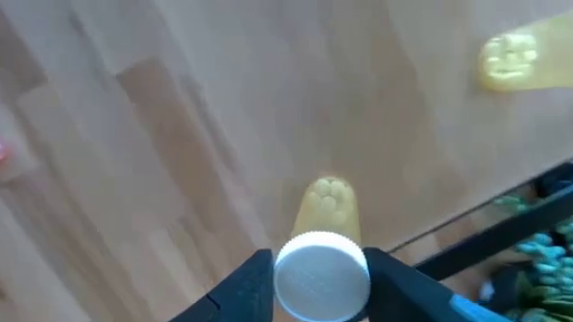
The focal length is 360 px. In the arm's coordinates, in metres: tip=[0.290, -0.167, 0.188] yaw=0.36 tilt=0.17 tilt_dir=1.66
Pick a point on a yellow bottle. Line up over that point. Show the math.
Yellow bottle: at (322, 262)
Going straight down, the gripper lands at: (323, 263)
Error right in the image ≈ -0.002 m
Error up in the image ≈ 0.006 m
Image right, in the arm's axes = (cos(yaw), sin(yaw)) = (cos(0.36), sin(0.36)) = (0.936, 0.352)
Image up, in the arm's axes = (-sin(yaw), cos(yaw)) = (-0.352, 0.936)
Move = error right × image right + error up × image up = -0.002 × (0.936, 0.352) + 0.006 × (-0.352, 0.936) = (-0.004, 0.005) m
Goal = tip + move = (0.290, -0.167) + (-0.004, 0.005) = (0.286, -0.162) m
Length of the move = √((-0.004)² + 0.005²) = 0.006 m
Lined up to begin with (within 0.02 m)? 0.006 < 0.02, so yes
